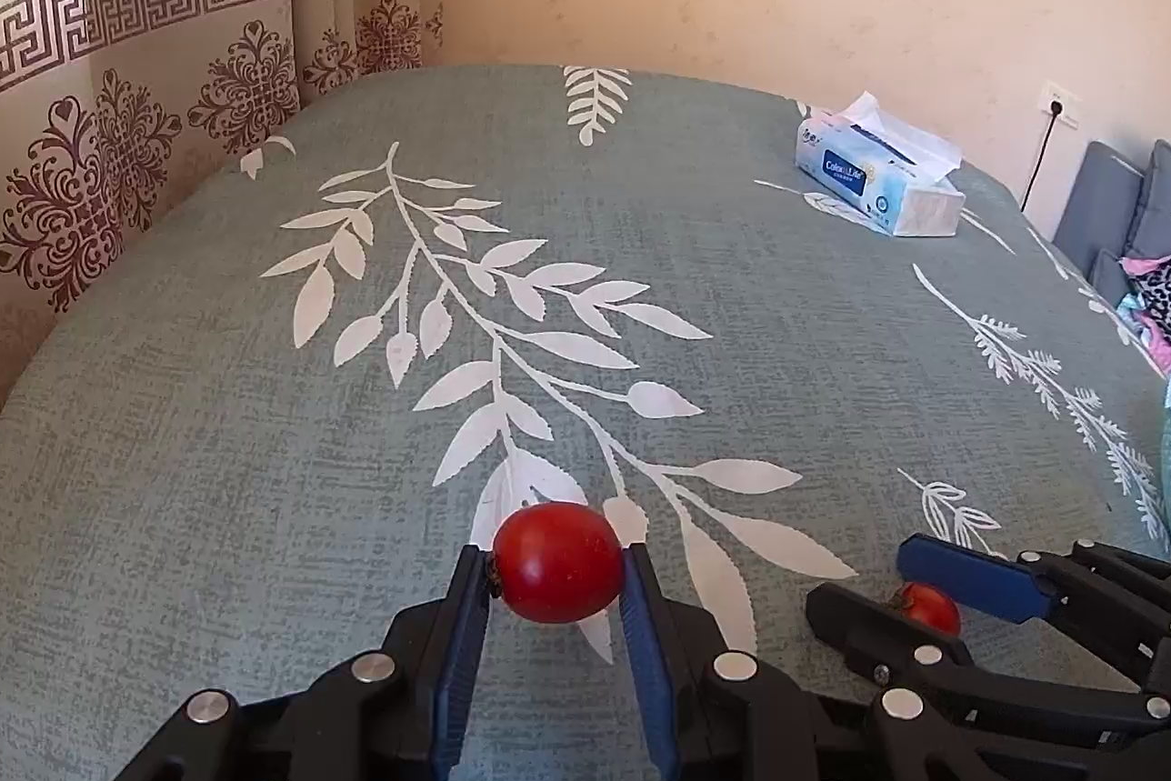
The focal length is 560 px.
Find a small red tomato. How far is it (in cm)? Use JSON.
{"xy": [556, 555], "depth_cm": 10.9}
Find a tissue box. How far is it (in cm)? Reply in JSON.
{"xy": [844, 156], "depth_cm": 35.0}
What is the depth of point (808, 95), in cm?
95.4
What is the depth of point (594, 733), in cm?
12.4
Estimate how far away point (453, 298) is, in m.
0.243
